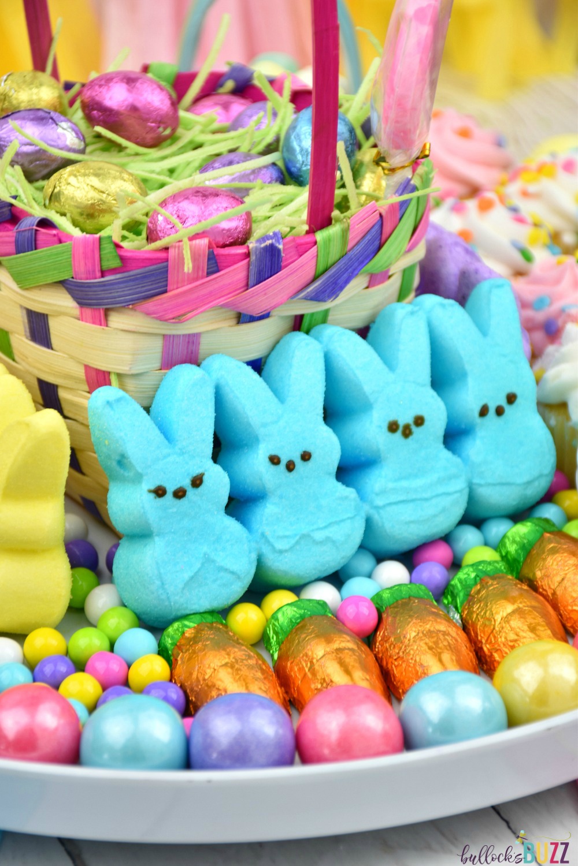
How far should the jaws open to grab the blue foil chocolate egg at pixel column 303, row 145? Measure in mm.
For the blue foil chocolate egg at pixel column 303, row 145, the width is 24 mm.
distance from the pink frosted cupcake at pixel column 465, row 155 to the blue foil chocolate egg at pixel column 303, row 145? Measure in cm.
The Euclidean distance from the pink frosted cupcake at pixel column 465, row 155 to the blue foil chocolate egg at pixel column 303, row 145 measures 21.0 cm.
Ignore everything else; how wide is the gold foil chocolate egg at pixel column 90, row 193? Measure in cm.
The real-world width of the gold foil chocolate egg at pixel column 90, row 193 is close to 2.1 cm.
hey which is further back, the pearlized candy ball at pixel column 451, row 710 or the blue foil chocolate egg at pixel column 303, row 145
Comparing how far the pearlized candy ball at pixel column 451, row 710 and the blue foil chocolate egg at pixel column 303, row 145 are from the camera, the farther is the blue foil chocolate egg.
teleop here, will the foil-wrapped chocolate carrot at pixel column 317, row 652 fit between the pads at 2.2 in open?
Yes.
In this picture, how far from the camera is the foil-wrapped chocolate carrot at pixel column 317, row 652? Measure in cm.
From the viewpoint of this photo, the foil-wrapped chocolate carrot at pixel column 317, row 652 is 36.3 cm away.
